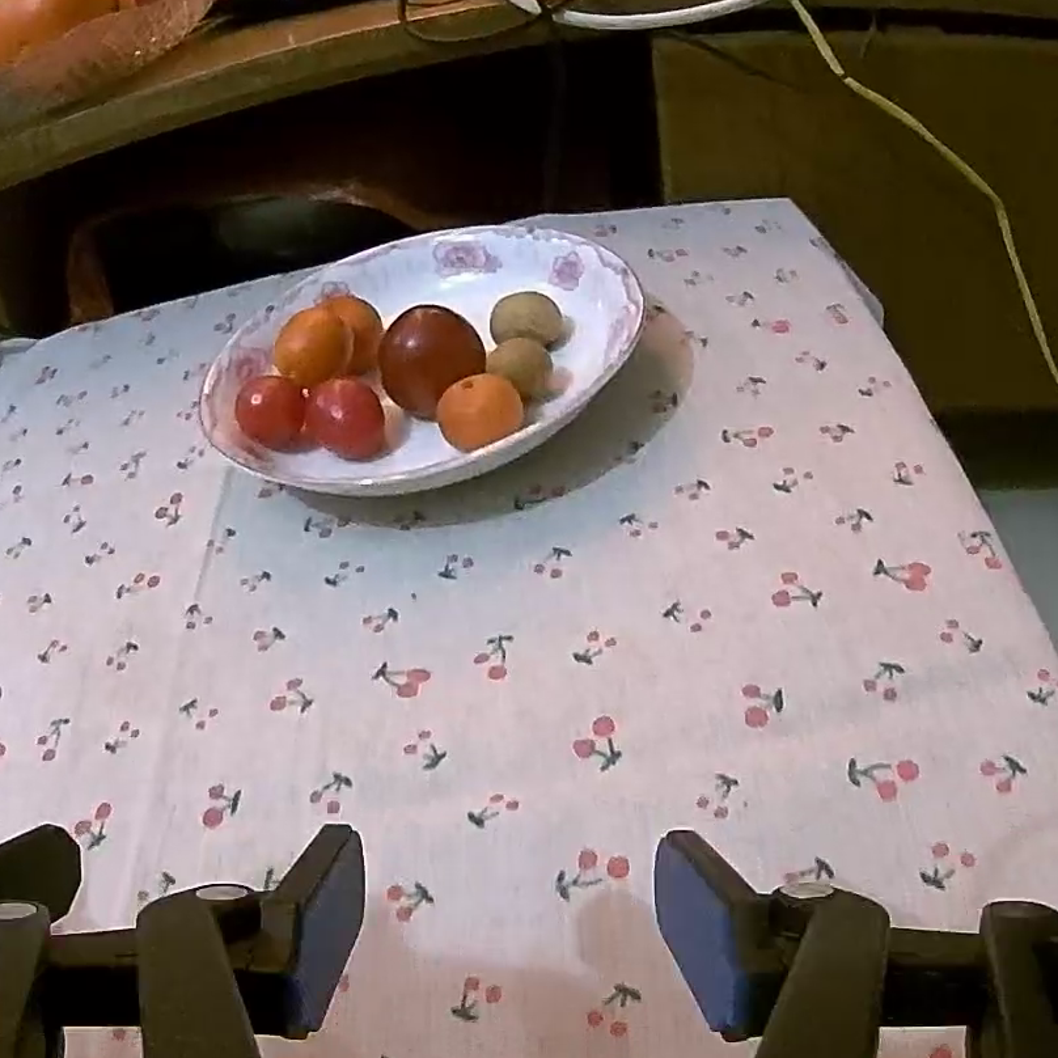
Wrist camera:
After a top-bottom mirror of this image, would the dark red round fruit seen at (x=348, y=422) sit in the left or right half?
left
Imagine wiping the image blank with a sideways stroke beginning at the left border. Does the cherry-print cloth seen at (x=741, y=610) vanish ahead of the centre point?
no
Which way, left or right, is the correct direction to pan the camera to centre the dark red round fruit seen at (x=348, y=422)?
left
If the cherry-print cloth seen at (x=741, y=610) were knocked straight sideways toward the farther of the photo's left and right edges, which edge would it head for, left or right?
left
